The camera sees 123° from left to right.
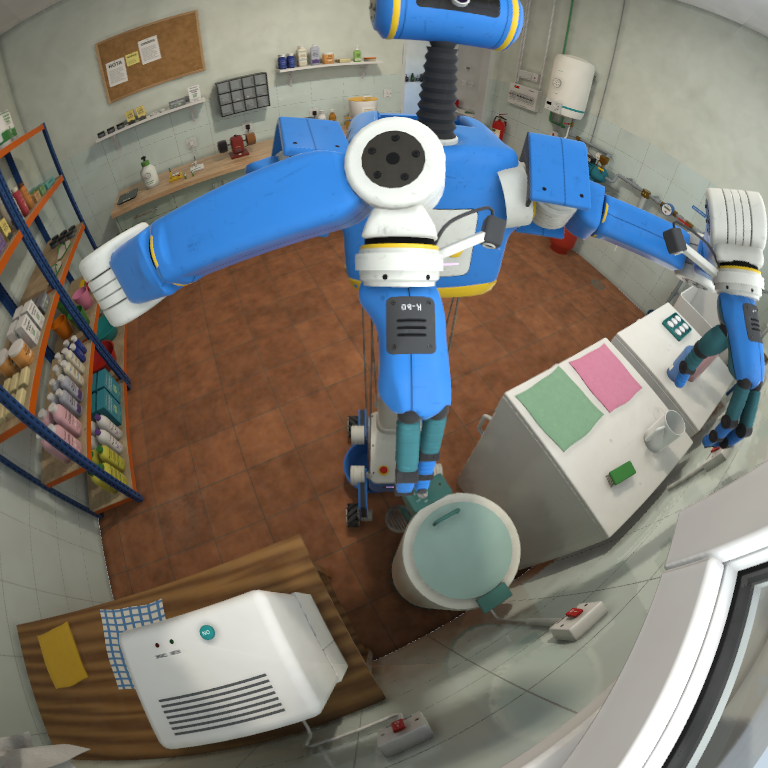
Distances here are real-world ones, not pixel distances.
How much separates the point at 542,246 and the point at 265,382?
286.0cm

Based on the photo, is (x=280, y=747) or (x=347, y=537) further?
(x=347, y=537)

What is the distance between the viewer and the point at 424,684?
0.658 m

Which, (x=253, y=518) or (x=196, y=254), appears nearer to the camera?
(x=196, y=254)

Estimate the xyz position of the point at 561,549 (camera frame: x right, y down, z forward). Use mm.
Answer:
(635, 592, 1079)

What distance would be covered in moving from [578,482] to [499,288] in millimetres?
2102

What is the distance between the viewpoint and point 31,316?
106.5 centimetres

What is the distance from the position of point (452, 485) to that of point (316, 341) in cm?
126.7

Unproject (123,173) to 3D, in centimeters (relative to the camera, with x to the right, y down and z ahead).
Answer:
(-214.0, -173.0, 202.8)

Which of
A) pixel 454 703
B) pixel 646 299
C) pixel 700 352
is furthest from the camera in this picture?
pixel 646 299

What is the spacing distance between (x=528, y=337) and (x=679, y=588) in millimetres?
2437

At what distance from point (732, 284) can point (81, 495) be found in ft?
8.394

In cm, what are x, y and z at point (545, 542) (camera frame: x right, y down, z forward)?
(61.0, 59.9, 116.7)

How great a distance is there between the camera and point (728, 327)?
0.239 meters

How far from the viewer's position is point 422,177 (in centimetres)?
20.4

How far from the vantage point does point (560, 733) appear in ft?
0.559

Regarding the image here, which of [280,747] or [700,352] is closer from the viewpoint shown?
[700,352]

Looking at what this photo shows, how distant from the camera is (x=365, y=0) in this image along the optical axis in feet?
5.695

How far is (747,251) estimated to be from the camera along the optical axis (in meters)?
0.214

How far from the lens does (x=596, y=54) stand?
5.638 ft

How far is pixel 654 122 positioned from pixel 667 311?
183.4 cm

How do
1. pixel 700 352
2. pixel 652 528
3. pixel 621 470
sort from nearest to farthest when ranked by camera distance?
pixel 700 352
pixel 652 528
pixel 621 470

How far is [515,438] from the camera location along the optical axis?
1.143 metres
